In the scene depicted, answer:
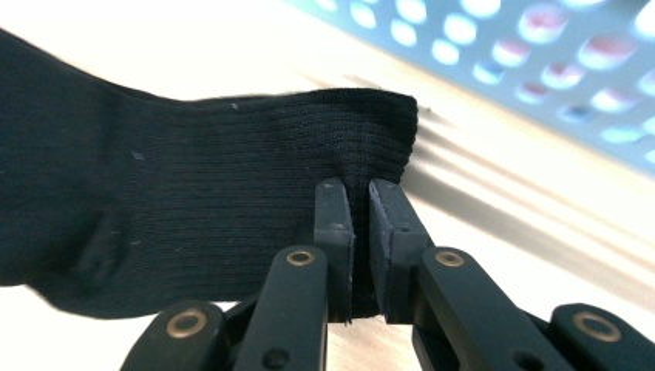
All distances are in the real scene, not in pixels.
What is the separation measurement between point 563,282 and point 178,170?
0.489ft

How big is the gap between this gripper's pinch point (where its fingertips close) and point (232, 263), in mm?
46

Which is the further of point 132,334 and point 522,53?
point 132,334

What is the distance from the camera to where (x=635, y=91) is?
83 mm

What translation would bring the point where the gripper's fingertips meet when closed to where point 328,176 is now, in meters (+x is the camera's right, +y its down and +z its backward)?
(-0.008, -0.009, 0.006)

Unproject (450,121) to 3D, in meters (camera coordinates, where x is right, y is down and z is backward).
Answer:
(0.048, -0.025, -0.131)

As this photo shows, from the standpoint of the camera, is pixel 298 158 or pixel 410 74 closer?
pixel 298 158

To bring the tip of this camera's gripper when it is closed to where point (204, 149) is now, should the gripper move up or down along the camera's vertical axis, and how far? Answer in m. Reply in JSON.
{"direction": "up", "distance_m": 0.019}

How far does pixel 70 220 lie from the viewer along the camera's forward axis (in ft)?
0.416

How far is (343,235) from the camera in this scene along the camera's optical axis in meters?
0.075

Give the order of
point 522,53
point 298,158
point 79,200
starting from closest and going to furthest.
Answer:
1. point 522,53
2. point 298,158
3. point 79,200

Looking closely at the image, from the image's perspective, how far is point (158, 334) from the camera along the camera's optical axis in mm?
54

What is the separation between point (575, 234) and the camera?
0.126 metres

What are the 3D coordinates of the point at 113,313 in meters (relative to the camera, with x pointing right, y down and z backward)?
(-0.078, 0.047, -0.122)

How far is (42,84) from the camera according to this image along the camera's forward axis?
134 millimetres

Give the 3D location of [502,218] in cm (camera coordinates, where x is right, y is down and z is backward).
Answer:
(6.8, 1.3, -12.8)

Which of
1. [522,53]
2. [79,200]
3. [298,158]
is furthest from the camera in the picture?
[79,200]

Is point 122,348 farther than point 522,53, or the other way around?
point 122,348

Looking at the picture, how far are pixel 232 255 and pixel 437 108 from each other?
9.5 cm

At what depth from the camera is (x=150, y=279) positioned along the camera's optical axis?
120mm

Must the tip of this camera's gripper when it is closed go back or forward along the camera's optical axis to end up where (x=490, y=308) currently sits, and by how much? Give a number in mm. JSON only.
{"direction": "back", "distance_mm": 56}

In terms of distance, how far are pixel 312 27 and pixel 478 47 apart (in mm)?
69

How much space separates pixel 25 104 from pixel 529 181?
8.01 inches

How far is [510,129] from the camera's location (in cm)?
13.0

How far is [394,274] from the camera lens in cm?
7.7

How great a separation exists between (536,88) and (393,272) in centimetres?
7.5

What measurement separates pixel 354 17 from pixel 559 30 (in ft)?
0.211
